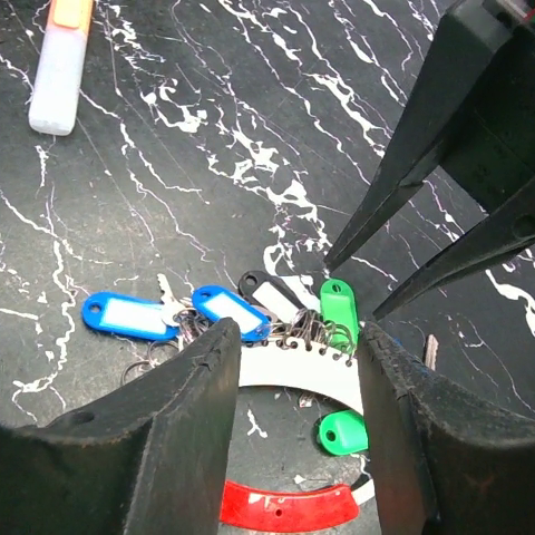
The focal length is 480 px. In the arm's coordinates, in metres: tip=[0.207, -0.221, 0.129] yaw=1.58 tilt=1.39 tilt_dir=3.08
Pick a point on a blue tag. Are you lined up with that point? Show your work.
Blue tag: at (120, 314)
Going straight down, the gripper lands at: (216, 408)
Error right in the picture ≈ -0.054 m
Error up in the picture ≈ 0.040 m
Picture right, in the arm's axes = (cos(yaw), sin(yaw)) = (cos(1.58), sin(1.58)) = (-0.009, 1.000)
Picture up, in the arm's axes = (-sin(yaw), cos(yaw)) = (-1.000, -0.009)
Move = error right * picture right + error up * picture up = -0.054 * (-0.009, 1.000) + 0.040 * (-1.000, -0.009) = (-0.040, -0.054) m
Target = tip + move = (0.207, -0.221) + (-0.040, -0.054) = (0.167, -0.275) m
Length of the move = sqrt((-0.040)^2 + (-0.054)^2) = 0.067 m
Lined up (within 0.02 m)? 0.067 >= 0.02, so no
